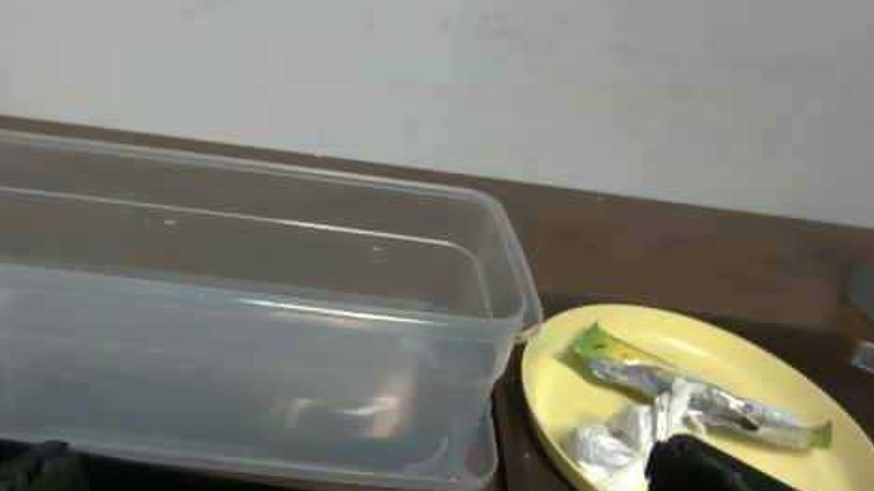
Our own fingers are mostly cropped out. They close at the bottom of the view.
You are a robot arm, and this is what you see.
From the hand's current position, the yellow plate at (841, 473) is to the right.
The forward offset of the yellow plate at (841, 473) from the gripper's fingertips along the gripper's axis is 6.3 in.
